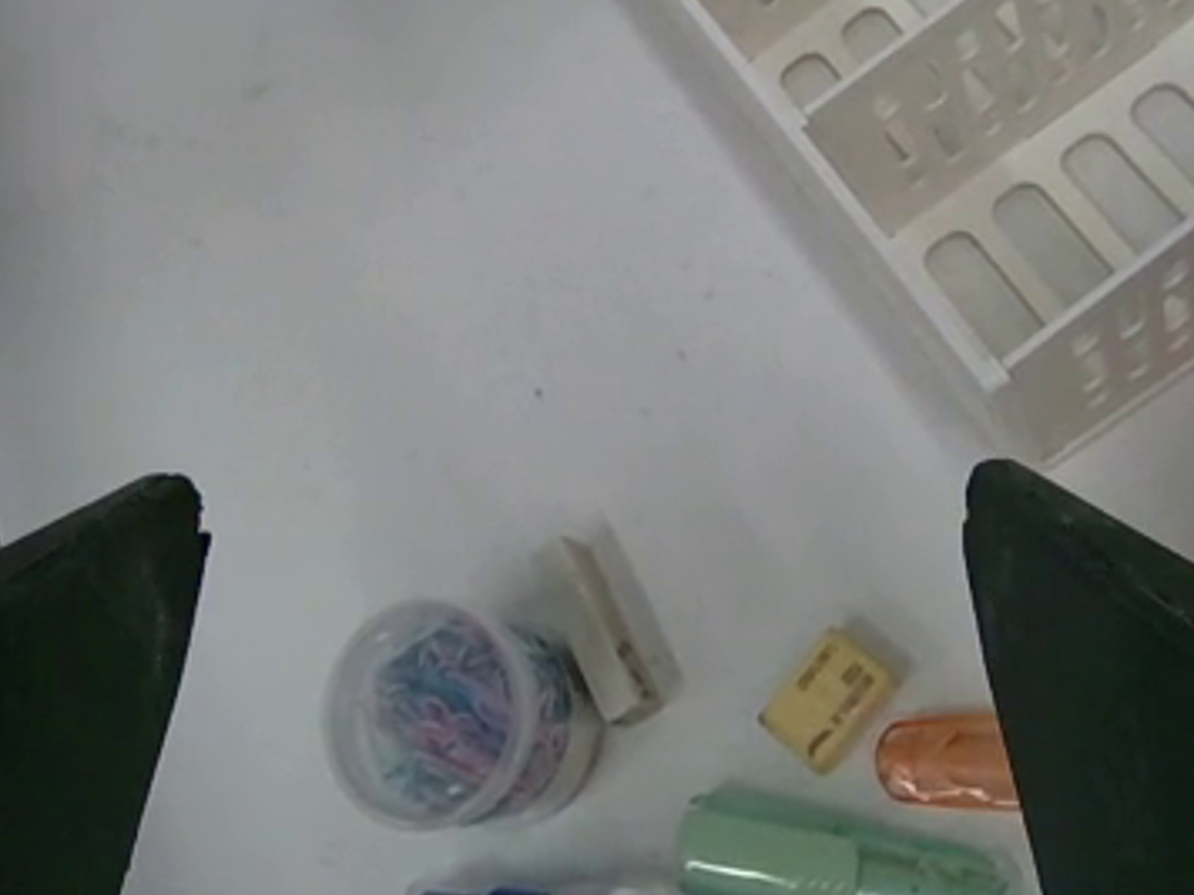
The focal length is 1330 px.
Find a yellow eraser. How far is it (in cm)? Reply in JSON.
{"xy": [840, 688], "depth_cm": 34.8}
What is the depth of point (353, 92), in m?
0.496
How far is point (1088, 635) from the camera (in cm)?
11.1
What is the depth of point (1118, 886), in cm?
10.5
